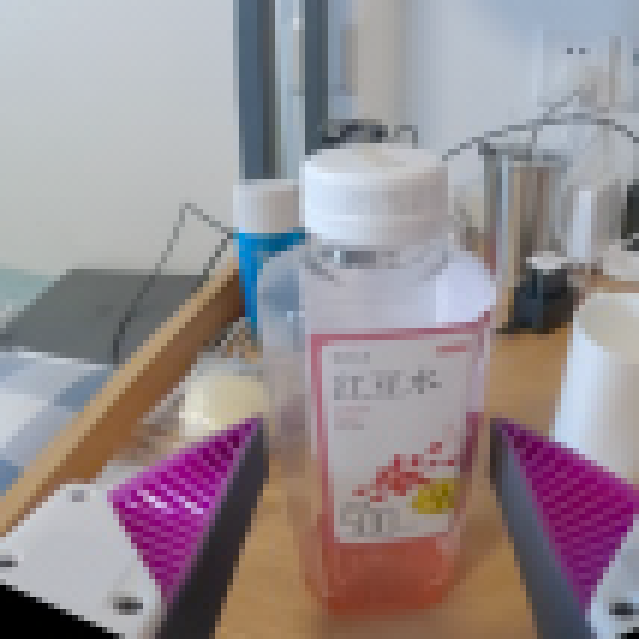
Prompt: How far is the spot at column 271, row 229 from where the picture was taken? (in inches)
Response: Roughly 13.3 inches.

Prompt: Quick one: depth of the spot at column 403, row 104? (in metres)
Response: The camera is 0.538 metres from the spot at column 403, row 104.

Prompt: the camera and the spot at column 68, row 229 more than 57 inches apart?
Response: No.

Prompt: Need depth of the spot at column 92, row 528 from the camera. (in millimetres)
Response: It's roughly 96 millimetres from the lens.

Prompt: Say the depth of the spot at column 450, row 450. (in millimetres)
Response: 150 millimetres from the camera.

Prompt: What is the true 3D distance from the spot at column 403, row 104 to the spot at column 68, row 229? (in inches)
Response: The distance is about 22.2 inches.

